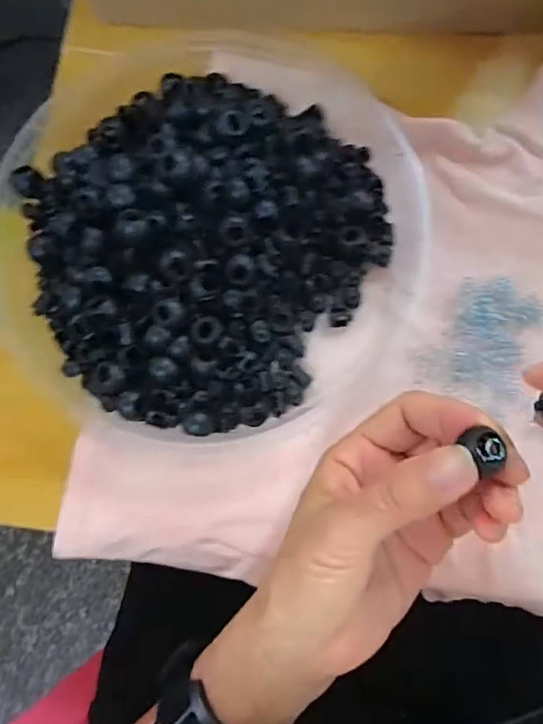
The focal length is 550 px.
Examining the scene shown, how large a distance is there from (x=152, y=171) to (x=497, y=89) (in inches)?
9.50

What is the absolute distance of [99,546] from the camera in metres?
0.307

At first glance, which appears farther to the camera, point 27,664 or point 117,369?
point 27,664

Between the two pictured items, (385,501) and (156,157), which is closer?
(385,501)

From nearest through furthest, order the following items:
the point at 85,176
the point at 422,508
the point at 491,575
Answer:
the point at 422,508 < the point at 491,575 < the point at 85,176

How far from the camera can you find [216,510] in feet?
1.000

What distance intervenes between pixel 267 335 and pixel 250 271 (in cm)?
3.7

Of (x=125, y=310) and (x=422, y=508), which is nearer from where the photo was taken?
(x=422, y=508)

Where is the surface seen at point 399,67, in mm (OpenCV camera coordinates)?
(84, -191, 353)

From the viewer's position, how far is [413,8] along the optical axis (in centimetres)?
33.0

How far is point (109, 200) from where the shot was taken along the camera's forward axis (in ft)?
0.969

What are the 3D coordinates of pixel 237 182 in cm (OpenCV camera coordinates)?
(-1.7, -9.5, 29.6)

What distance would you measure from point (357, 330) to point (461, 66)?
0.193 meters

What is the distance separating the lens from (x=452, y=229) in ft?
1.045

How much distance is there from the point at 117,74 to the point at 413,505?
12.83 inches

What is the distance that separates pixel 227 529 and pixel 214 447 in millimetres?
45

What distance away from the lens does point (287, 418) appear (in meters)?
0.310

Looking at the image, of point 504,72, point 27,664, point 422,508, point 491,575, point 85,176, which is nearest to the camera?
point 422,508

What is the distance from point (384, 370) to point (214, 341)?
0.099 m

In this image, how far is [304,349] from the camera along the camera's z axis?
0.316 metres

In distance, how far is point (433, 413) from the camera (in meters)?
0.213

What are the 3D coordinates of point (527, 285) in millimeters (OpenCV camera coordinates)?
(151, -45, 312)

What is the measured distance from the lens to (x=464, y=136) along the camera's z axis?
1.053 feet
